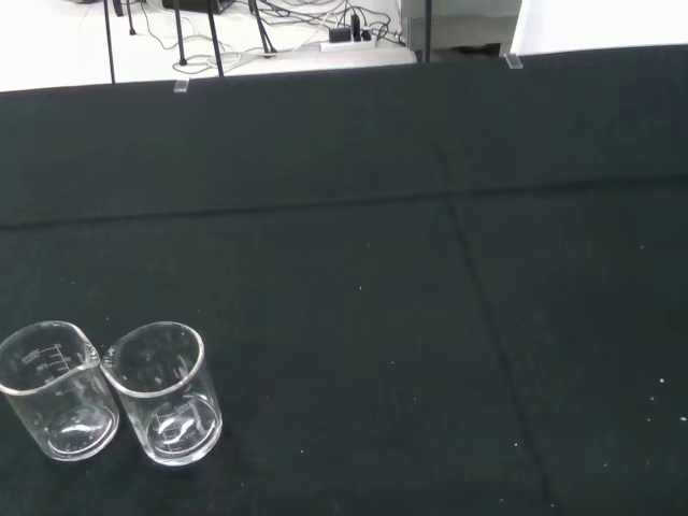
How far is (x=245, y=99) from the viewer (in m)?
0.928

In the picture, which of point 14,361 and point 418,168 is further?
point 418,168

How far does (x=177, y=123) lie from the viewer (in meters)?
0.885

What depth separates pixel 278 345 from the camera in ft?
1.946

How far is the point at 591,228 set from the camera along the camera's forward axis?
698mm

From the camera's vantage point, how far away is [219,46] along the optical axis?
8.664 ft

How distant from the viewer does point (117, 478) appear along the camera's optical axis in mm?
502

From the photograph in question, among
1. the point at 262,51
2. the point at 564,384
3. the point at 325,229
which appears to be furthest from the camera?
the point at 262,51

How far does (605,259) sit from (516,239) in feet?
0.291

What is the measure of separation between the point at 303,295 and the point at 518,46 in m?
1.641

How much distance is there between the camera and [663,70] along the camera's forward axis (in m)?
0.945

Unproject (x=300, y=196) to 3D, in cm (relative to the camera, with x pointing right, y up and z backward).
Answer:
(-5.4, 7.3, -75.7)

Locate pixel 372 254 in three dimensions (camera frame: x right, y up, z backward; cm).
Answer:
(2.6, 0.5, -67.9)

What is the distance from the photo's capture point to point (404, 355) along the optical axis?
58.0 centimetres

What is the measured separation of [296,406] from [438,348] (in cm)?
13.6

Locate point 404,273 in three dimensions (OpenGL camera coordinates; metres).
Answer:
(0.058, -0.015, -0.657)

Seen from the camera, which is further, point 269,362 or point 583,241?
point 583,241

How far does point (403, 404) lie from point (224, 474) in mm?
152

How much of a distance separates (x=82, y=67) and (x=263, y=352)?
225.0 cm

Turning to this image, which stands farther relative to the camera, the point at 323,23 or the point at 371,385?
the point at 323,23

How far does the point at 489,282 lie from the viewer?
2.116 feet

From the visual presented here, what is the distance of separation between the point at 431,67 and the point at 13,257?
62.3 centimetres

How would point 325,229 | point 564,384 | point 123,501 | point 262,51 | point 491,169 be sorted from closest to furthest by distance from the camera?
point 123,501 < point 564,384 < point 325,229 < point 491,169 < point 262,51
